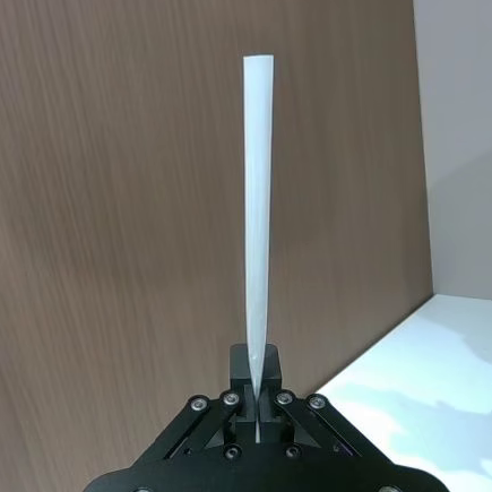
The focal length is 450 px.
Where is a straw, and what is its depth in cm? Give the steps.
Pixel: (256, 214)
Endpoints: (258, 55), (258, 402)
Apparent size = 402 − 55 = 347 px
Actual size ≈ 11.7 cm
Distance from the camera = focal length × actual size / apparent size = 450 × 11.7 / 347 = 15.2 cm
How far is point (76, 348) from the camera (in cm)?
32.3
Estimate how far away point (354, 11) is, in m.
0.529
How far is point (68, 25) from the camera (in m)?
0.298
